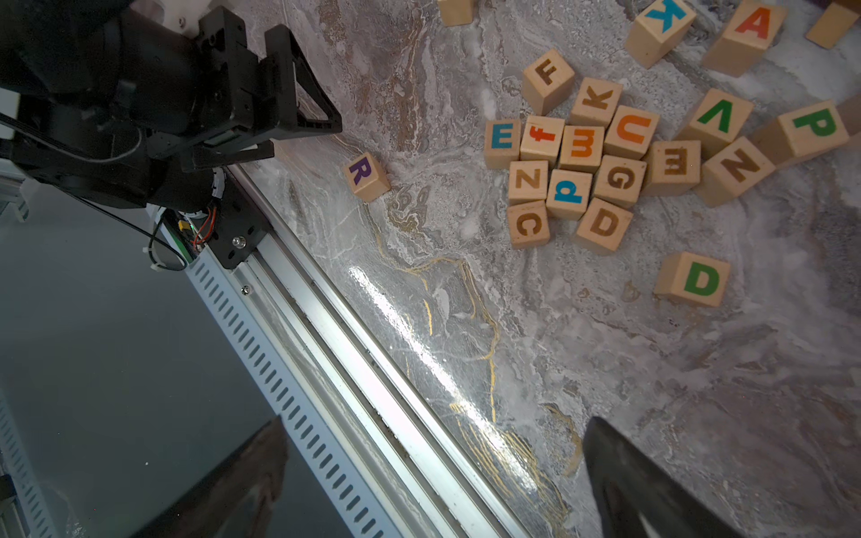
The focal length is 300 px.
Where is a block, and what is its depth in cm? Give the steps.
Position in the image: (692, 277)
Opposite edges: (686, 303), (698, 255)
Size in pixels = sqrt((698 - 686)^2 + (303 - 255)^2) = 49 px
Real size: about 3.3 cm
Depth = focal length * real size / size in pixels = 300 * 3.3 / 49 = 20.2 cm
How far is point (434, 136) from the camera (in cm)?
30.0
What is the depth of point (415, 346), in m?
0.284
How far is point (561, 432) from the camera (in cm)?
24.6
